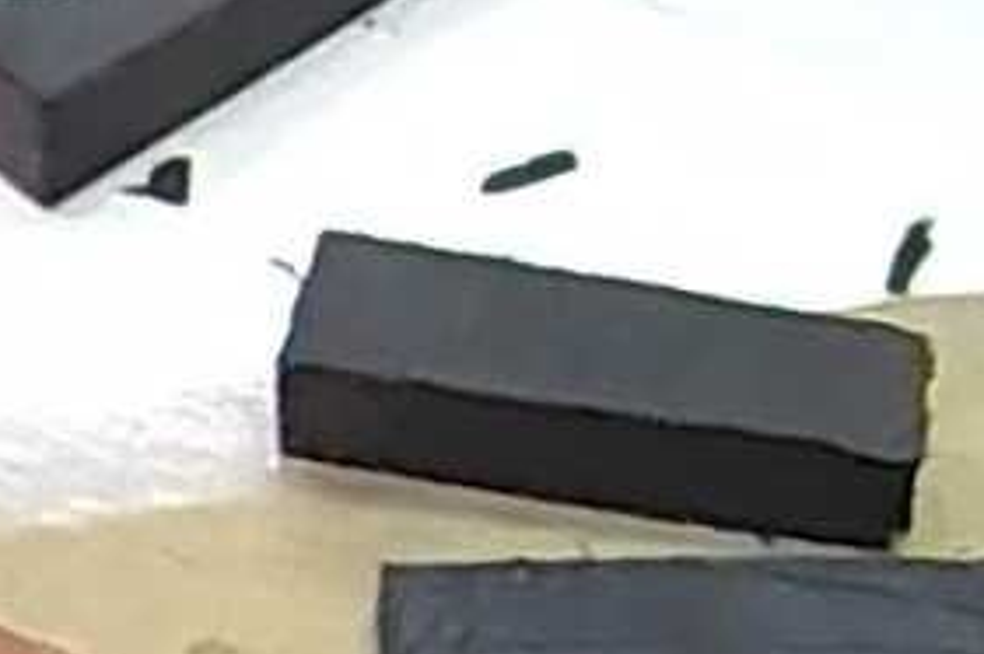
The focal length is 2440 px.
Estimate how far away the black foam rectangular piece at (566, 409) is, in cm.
32.1
